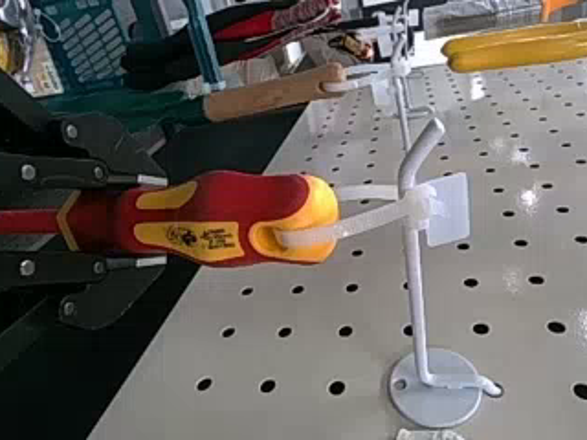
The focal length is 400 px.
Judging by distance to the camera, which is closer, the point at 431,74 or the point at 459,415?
the point at 459,415

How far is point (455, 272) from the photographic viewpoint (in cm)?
19.8

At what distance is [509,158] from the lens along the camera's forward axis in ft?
0.941

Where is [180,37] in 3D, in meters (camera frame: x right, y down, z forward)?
(-0.103, -0.169, 0.375)

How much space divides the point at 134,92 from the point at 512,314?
0.434m

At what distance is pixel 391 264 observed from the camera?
216mm

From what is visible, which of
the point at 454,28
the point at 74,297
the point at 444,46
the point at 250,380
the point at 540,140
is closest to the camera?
the point at 74,297

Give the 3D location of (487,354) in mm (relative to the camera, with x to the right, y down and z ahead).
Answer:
(78, 54, 154)

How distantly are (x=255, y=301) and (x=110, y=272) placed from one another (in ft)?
0.321

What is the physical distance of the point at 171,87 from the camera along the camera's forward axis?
1.271ft

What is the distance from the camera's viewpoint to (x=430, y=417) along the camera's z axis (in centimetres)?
13.7

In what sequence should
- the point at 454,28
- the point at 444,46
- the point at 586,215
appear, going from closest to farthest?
the point at 586,215, the point at 444,46, the point at 454,28

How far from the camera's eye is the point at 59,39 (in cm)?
48.8

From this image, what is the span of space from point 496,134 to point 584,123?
0.226 feet

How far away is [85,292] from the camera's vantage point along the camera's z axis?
12.3 cm

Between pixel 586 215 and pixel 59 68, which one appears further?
pixel 59 68

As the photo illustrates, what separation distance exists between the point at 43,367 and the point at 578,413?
0.240 m

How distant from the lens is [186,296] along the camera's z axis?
0.776ft

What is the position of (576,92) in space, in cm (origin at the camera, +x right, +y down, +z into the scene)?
(27.9, -12.6, 36.7)

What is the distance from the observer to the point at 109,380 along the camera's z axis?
0.640 feet

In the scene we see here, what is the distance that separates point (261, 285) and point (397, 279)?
7.6 cm

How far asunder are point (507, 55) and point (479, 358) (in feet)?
0.494

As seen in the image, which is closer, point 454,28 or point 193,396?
point 193,396
